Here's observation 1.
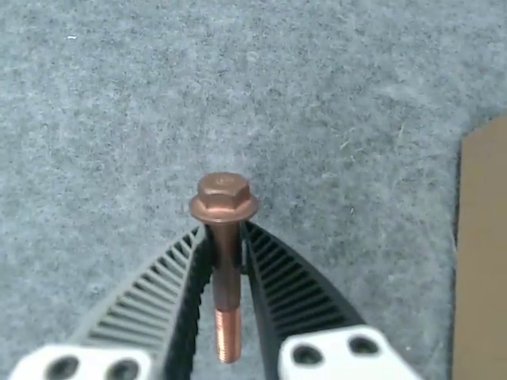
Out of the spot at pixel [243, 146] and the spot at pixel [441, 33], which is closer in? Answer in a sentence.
Pretty sure it's the spot at pixel [243, 146].

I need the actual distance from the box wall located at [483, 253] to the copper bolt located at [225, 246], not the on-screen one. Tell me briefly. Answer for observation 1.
Around 0.124 m.

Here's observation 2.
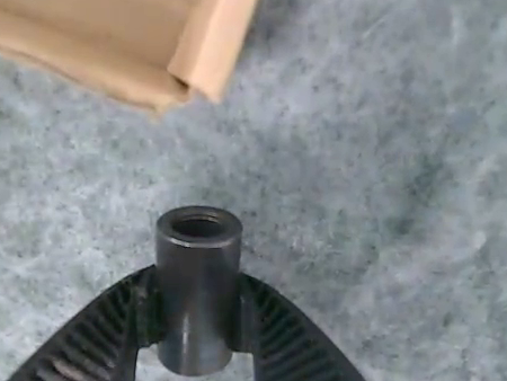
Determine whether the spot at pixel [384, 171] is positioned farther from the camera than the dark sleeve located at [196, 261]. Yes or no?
Yes

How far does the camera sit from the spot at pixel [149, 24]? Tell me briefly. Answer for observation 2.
About 0.114 m.

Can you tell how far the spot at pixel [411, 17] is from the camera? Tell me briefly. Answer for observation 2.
Roughly 0.121 m.

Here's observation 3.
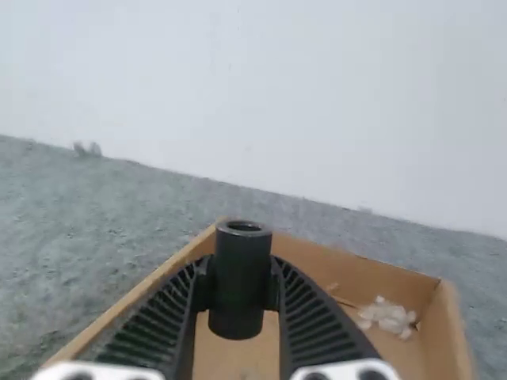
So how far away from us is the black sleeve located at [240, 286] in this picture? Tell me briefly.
Somewhere near 0.110 m.

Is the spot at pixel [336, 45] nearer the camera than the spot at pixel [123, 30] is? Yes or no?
Yes

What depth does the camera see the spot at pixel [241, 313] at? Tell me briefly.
Around 0.111 m.

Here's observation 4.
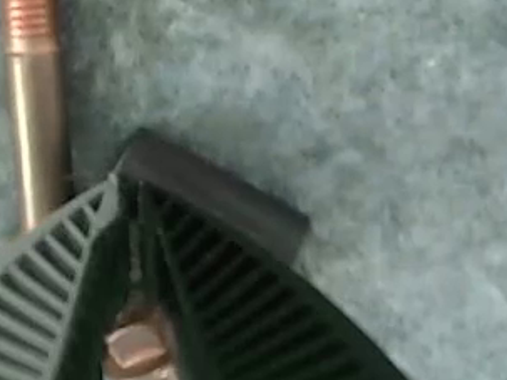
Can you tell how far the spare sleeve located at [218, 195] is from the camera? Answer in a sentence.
Its depth is about 0.129 m.

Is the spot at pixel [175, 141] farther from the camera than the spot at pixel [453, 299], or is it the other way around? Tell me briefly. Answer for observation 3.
Farther: the spot at pixel [175, 141]

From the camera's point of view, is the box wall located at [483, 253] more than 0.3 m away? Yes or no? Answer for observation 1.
No

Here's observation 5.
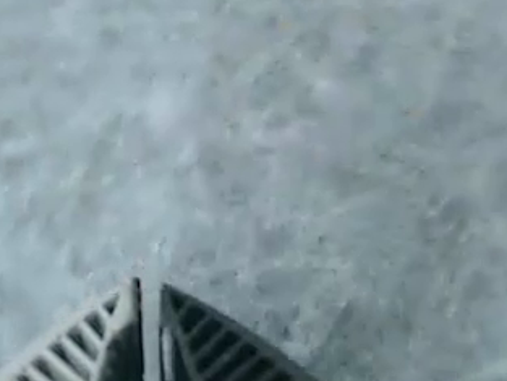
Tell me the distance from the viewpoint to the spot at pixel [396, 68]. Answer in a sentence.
That's 0.212 m.

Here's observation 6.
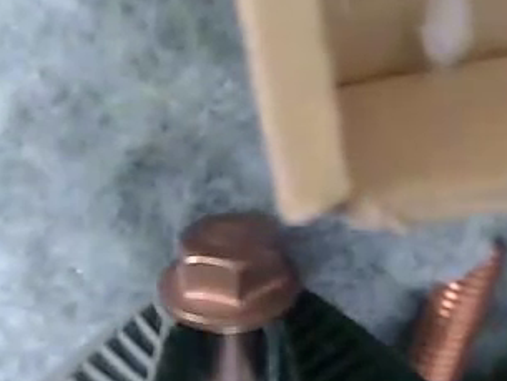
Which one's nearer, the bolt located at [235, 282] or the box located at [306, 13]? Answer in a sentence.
I'd say the box.

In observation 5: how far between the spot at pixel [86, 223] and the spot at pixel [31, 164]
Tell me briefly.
Approximately 0.021 m.

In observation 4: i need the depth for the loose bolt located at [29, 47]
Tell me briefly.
Depth: 0.118 m.

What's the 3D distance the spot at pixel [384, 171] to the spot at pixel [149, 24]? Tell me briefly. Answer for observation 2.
Looks like 0.065 m.

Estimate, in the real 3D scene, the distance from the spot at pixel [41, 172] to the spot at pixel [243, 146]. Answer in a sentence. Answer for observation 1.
My estimate is 0.101 m.

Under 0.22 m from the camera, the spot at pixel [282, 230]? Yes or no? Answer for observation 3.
No

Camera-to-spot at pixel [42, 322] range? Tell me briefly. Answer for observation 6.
Approximately 0.118 m.

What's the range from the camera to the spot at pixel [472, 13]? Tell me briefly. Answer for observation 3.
Approximately 0.312 m.

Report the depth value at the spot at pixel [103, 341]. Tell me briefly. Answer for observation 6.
Roughly 0.106 m.

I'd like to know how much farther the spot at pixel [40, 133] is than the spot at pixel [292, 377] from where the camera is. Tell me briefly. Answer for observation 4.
Close to 0.033 m.

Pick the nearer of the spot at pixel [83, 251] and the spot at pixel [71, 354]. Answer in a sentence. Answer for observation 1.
The closer one is the spot at pixel [71, 354].

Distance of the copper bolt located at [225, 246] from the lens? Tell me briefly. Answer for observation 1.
0.115 m.

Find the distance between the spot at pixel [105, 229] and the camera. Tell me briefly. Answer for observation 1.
0.171 m, roughly.

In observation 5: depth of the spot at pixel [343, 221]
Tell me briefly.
Depth: 0.191 m.

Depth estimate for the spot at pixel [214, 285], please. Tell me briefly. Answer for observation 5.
Maybe 0.180 m.

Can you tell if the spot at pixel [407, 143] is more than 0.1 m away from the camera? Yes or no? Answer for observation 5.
Yes

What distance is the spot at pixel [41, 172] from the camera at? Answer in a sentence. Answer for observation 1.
It's about 0.175 m away.

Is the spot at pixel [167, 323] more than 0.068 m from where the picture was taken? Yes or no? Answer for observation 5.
Yes

